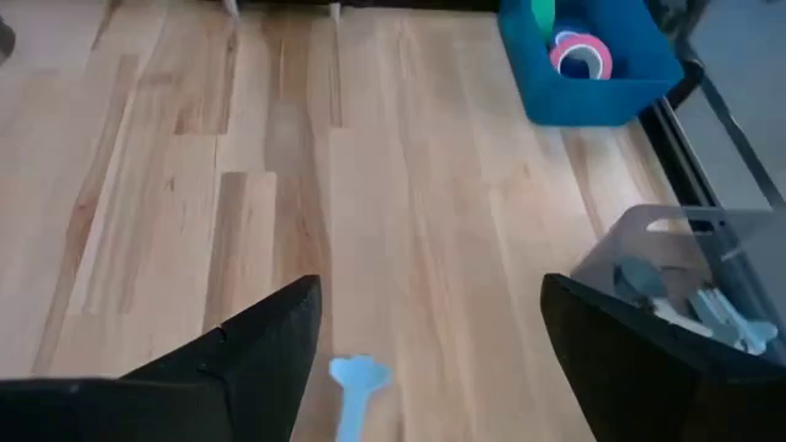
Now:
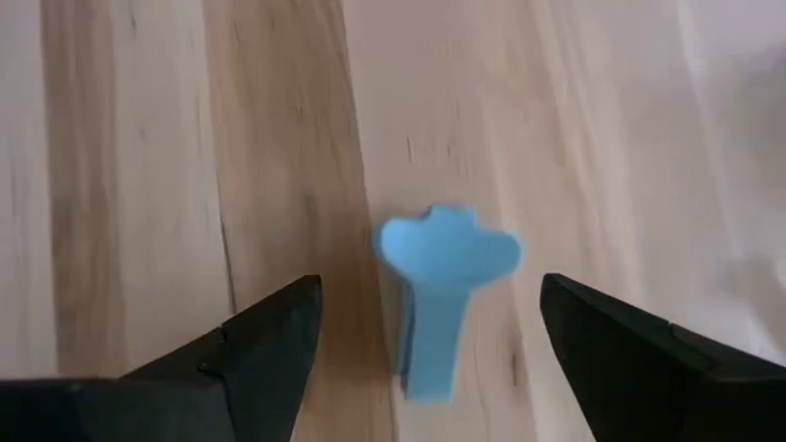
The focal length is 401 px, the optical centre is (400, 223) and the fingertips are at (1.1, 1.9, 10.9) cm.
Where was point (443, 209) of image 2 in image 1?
[358, 355]
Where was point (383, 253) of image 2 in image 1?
[331, 373]
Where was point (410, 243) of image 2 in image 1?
[342, 369]
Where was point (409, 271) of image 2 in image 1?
[341, 381]
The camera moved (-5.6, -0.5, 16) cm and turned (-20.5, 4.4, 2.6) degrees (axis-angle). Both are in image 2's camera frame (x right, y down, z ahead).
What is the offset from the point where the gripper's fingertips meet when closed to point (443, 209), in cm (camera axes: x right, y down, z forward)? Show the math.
In image 1: (358, 355)
Lens distortion: small
Corrected for the turn = (358, 355) rotated by (20.5, -4.4, -2.6) degrees = (332, 210)
Parallax in x = 332 − 443 = -111 px
Pixels from centre = 332 − 400 = -68 px
Depth = (focal length × move right − pixels from centre × move ahead) / parallax = (401 × (-5.6) − (-68) × 16) / (-111) = (-2245.6 − (-1088)) / (-111) = -1157.6 / (-111) = 10.4 cm
Right of the camera = (x − centre x) × depth / focal length = (443 − 400) × 10.4 / 401 = 1.1 cm
Down from the camera = (y − centre y) × depth / focal length = (209 − 223) × 10.4 / 401 = -0.4 cm
Offset = (right, down, depth) − fingertips = (1.1, -0.4, 10.4) − (1.1, 1.9, 10.9) = (0.0, -2.3, -0.5) cm
Between the fingers? no
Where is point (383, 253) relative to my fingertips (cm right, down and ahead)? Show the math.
In image 1: (331, 373)
Lens distortion: small
Corrected for the turn = (331, 373) rotated by (20.5, -4.4, -2.6) degrees = (308, 228)
Parallax in x = 308 − 383 = -75 px
Pixels from centre = 308 − 400 = -92 px
Depth = (focal length × move right − pixels from centre × move ahead) / parallax = (401 × (-5.6) − (-92) × 16) / (-75) = (-2245.6 − (-1472)) / (-75) = -773.6 / (-75) = 10.3 cm
Right of the camera = (x − centre x) × depth / focal length = (383 − 400) × 10.3 / 401 = -0.4 cm
Down from the camera = (y − centre y) × depth / focal length = (253 − 223) × 10.3 / 401 = 0.8 cm
Offset = (right, down, depth) − fingertips = (-0.4, 0.8, 10.3) − (1.1, 1.9, 10.9) = (-1.5, -1.1, -0.6) cm
Between the fingers? maybe
